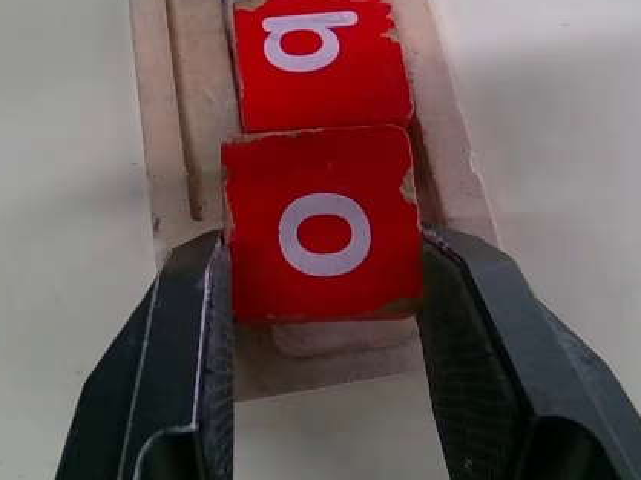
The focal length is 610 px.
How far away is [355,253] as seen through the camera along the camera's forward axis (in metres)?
0.095

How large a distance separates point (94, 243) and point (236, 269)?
3.5 centimetres

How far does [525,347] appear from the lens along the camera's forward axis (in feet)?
0.222

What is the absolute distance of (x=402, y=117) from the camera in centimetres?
10.9

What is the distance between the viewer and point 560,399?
6.3 centimetres

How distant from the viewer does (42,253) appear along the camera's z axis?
111 mm

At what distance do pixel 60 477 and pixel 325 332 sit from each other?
0.185 feet

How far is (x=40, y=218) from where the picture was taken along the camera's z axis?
113mm

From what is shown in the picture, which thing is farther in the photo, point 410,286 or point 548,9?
point 548,9

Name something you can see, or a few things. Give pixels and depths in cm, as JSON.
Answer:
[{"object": "wooden tray", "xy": [161, 43], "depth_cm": 12.2}]

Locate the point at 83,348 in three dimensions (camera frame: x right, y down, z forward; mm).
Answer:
(-43, 20, 107)

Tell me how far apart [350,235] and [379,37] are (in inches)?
1.67

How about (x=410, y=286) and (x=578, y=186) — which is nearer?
(x=410, y=286)

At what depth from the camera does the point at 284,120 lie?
106 millimetres

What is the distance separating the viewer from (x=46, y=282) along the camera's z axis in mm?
110

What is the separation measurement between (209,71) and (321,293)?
5.4 centimetres

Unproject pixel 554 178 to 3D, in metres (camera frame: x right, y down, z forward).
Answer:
(0.046, -0.012, 0.122)
